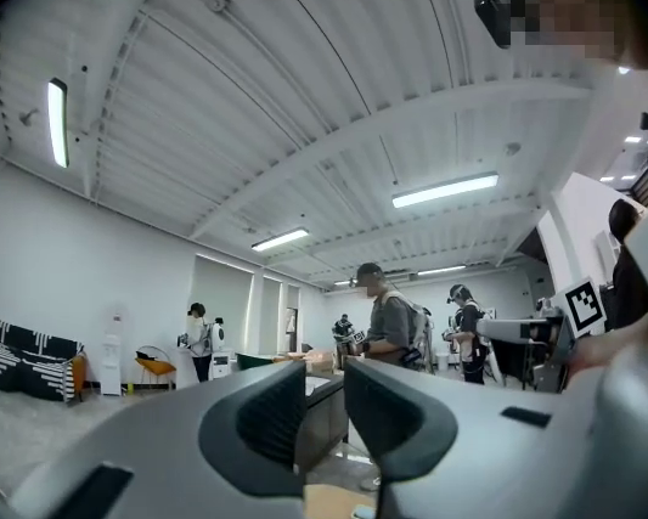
More than 7 meters between the camera and the point at (227, 249)?
no
I want to know how far the point at (238, 181) is from the camera. Report lengths in m.
2.04
How much larger is the depth of the point at (302, 274) than that of the point at (193, 146)? Report lengths in m.
3.66
How far is the point at (156, 291) from me, looking through this camera? Report lengths in m.
2.36
